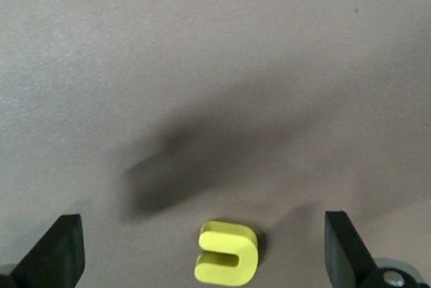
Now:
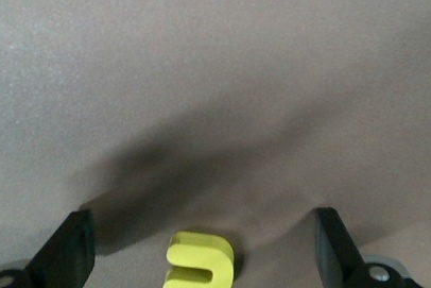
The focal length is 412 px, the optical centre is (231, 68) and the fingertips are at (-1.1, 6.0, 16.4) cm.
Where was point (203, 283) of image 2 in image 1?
[230, 267]
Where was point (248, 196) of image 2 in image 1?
[270, 186]
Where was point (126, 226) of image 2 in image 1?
[161, 213]
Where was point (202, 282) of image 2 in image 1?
[229, 266]
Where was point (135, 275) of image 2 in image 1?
[169, 259]
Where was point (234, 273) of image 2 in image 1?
[258, 257]
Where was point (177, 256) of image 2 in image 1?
[207, 242]
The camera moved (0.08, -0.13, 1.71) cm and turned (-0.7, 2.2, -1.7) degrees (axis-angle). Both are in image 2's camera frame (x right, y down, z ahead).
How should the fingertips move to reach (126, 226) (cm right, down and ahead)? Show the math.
Match in image 1: (161, 213)
Lens distortion: small
Without the rotation = (161, 213) rotated by (0.7, -2.2, 1.7) degrees = (141, 206)
Disparity in y = 206 − 226 = -20 px
Pixels from centre = 206 − 68 = 138 px
Depth = (focal length × move down − pixels from centre × move ahead) ÷ disparity = (412 × (-0.13) − 138 × 1.71) ÷ (-20) = (-53.56 − 235.98) ÷ (-20) = -289.54 ÷ (-20) = 14.5 cm
Right of the camera = (x − centre x) × depth ÷ focal length = (126 − 231) × 14.5 ÷ 412 = -3.7 cm
Down from the camera = (y − centre y) × depth ÷ focal length = (226 − 68) × 14.5 ÷ 412 = 5.6 cm
From the fingertips = (right, down, depth) − fingertips = (-3.7, 5.6, 14.5) − (-1.1, 6.0, 16.4) = (-2.6, -0.4, -1.9) cm
Between the fingers? maybe
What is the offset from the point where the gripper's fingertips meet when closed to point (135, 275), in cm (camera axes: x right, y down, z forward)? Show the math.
Match in image 1: (169, 259)
Lens distortion: small
Without the rotation = (169, 259) rotated by (0.7, -2.2, 1.7) degrees = (148, 252)
Disparity in y = 252 − 275 = -23 px
Pixels from centre = 252 − 68 = 184 px
Depth = (focal length × move down − pixels from centre × move ahead) ÷ disparity = (412 × (-0.13) − 184 × 1.71) ÷ (-23) = (-53.56 − 314.64) ÷ (-23) = -368.2 ÷ (-23) = 16.0 cm
Right of the camera = (x − centre x) × depth ÷ focal length = (135 − 231) × 16.0 ÷ 412 = -3.7 cm
Down from the camera = (y − centre y) × depth ÷ focal length = (275 − 68) × 16.0 ÷ 412 = 8.0 cm
From the fingertips = (right, down, depth) − fingertips = (-3.7, 8.0, 16.0) − (-1.1, 6.0, 16.4) = (-2.6, 2.0, -0.4) cm
Between the fingers? no
